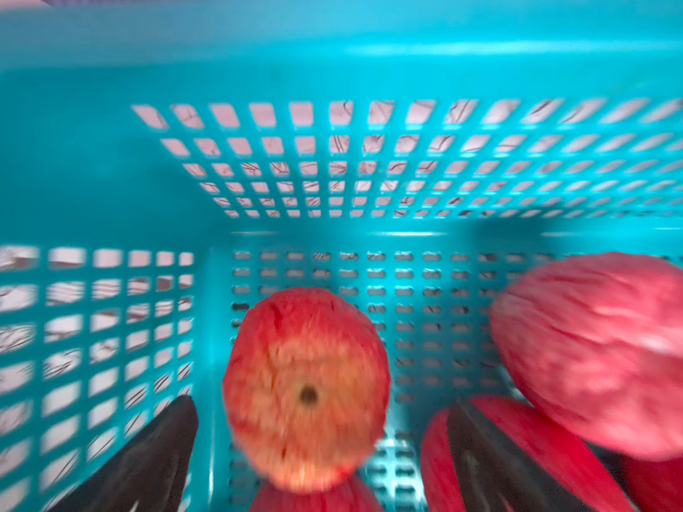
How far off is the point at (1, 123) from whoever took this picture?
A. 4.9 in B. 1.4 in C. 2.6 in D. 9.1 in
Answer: C.
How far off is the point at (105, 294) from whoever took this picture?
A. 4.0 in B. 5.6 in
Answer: A.
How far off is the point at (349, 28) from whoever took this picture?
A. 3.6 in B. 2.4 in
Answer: B.
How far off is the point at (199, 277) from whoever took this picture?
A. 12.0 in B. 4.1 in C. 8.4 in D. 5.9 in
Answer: D.
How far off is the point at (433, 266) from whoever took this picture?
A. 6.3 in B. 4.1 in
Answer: A.
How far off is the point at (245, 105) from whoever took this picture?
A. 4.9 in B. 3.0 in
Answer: B.
